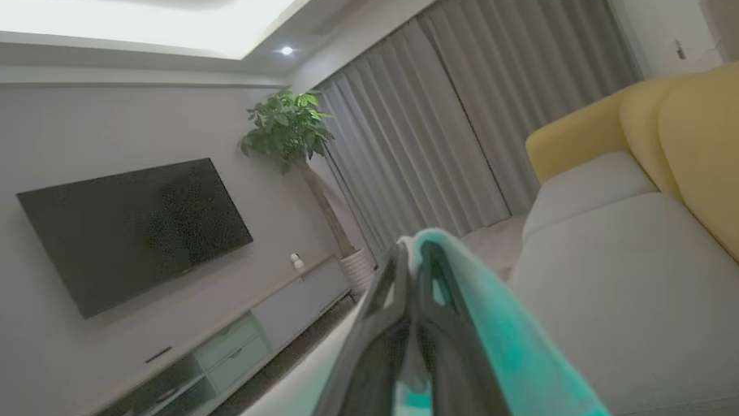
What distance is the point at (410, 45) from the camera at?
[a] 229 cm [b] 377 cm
[b] 377 cm
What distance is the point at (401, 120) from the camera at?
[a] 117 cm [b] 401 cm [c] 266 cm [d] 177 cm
[b] 401 cm
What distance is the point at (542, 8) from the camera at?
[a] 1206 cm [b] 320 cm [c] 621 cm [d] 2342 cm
[b] 320 cm
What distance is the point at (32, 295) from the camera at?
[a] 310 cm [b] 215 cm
[b] 215 cm
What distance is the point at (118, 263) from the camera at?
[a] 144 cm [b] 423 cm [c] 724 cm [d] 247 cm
[d] 247 cm
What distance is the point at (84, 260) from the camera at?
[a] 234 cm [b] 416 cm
[a] 234 cm
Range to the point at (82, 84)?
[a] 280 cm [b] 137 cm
[a] 280 cm
